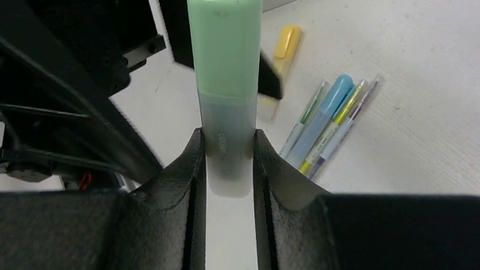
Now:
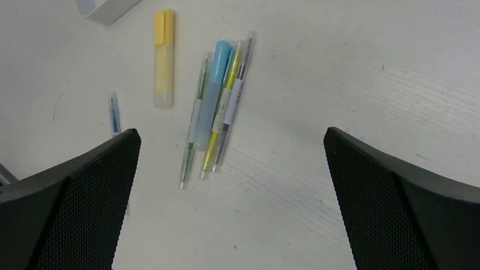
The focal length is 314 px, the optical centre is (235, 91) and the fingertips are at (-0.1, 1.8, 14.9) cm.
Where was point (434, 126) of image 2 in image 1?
out of view
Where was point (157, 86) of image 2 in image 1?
[263, 98]
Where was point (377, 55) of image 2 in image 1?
out of view
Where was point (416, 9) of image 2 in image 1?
out of view
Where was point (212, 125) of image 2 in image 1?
[307, 154]
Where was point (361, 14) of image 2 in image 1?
out of view
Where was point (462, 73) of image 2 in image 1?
out of view
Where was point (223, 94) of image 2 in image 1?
[329, 128]
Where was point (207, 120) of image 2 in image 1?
[304, 147]
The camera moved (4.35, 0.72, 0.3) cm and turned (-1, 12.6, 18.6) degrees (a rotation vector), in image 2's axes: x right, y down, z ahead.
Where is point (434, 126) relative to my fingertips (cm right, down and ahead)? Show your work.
In image 1: out of view, so can't triangulate
Depth by eye ≈ 25.4 cm
Right of the camera ≈ 16.3 cm
Down from the camera ≈ 2.9 cm
Offset = (right, down, depth) − fingertips = (16.3, 2.9, 25.4) − (-0.1, 1.8, 14.9) = (16.4, 1.1, 10.5) cm
Between the fingers? no
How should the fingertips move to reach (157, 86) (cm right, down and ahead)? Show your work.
In image 1: (263, 98)
Lens distortion: small
Without the rotation = (263, 98) rotated by (1, -12.6, -18.6) degrees = (195, 94)
Parallax in x = 195 − 157 = 38 px
Pixels from centre = 195 − 235 = -40 px
Depth = (focal length × move right − pixels from centre × move ahead) / parallax = (314 × 4.35 − (-40) × 0.3) / 38 = (1365.9 − (-12)) / 38 = 1377.9 / 38 = 36.3 cm
Right of the camera = (x − centre x) × depth / focal length = (157 − 235) × 36.3 / 314 = -9.0 cm
Down from the camera = (y − centre y) × depth / focal length = (86 − 91) × 36.3 / 314 = -0.6 cm
Offset = (right, down, depth) − fingertips = (-9.0, -0.6, 36.3) − (-0.1, 1.8, 14.9) = (-8.9, -2.4, 21.4) cm
Between the fingers? no
